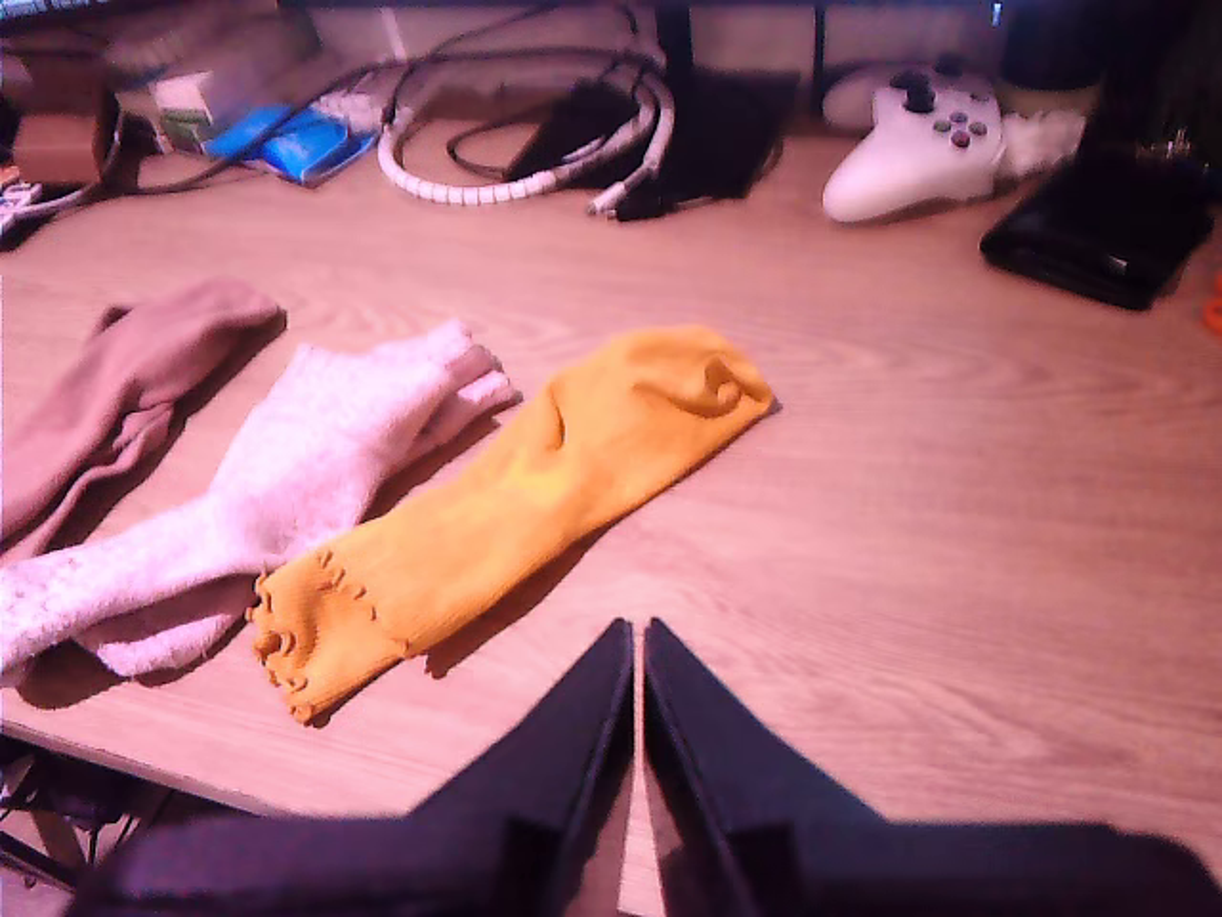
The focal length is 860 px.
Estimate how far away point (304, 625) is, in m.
0.355
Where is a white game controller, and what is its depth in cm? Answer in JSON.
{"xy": [917, 144], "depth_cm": 50.7}
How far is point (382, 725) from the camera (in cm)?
33.8
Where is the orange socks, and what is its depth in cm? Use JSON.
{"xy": [537, 488], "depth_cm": 38.9}
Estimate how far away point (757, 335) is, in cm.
47.2
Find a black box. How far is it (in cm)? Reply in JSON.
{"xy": [1098, 218], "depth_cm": 46.0}
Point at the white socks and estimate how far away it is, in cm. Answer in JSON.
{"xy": [289, 480], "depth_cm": 40.2}
